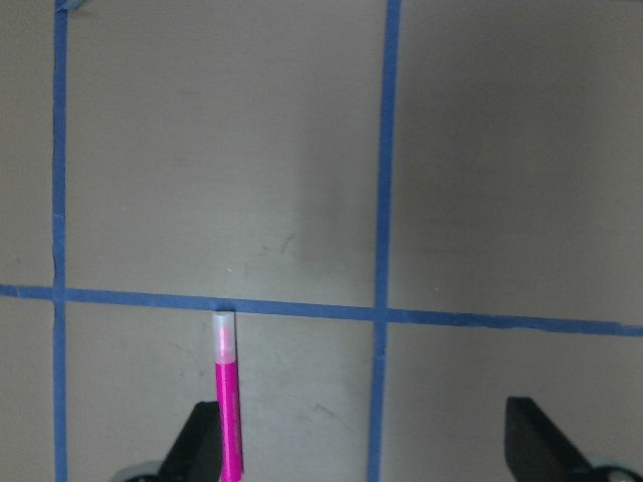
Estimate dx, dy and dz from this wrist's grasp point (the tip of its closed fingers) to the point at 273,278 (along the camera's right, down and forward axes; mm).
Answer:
(-50, -31, 186)

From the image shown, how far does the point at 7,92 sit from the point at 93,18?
0.084 m

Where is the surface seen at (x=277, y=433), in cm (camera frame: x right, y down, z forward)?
(-3.6, 14.6, 35.7)

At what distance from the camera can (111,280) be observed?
35.0 cm

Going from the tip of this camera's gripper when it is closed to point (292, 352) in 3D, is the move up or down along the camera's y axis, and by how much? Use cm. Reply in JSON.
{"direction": "down", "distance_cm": 2.6}

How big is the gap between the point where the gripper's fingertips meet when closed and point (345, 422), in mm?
210

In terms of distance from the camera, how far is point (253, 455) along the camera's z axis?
0.360 metres

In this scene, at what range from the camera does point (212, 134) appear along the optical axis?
0.338 m

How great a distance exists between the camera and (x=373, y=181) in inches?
13.31

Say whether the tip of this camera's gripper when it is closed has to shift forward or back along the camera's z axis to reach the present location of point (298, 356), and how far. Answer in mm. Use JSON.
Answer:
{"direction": "forward", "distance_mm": 191}

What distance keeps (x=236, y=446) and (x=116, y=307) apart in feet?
0.457

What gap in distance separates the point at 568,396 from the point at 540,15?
0.277 metres

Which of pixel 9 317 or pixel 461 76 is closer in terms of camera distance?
pixel 461 76

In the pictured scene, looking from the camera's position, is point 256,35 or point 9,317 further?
point 9,317

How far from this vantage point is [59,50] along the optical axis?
1.098 ft

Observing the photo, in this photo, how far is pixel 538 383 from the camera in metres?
0.348

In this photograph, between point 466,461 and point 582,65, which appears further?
point 466,461

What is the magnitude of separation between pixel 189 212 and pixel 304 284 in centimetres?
10.1

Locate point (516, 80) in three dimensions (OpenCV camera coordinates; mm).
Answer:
(136, -115, 329)

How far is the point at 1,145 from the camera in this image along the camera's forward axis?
1.123ft

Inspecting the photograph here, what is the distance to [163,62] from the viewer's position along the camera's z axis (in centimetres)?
33.4

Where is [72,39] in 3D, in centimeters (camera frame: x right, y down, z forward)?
(-18.1, -14.7, 33.4)

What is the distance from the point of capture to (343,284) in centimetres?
34.6

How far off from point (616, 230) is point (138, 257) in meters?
0.351

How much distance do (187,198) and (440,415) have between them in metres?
0.250
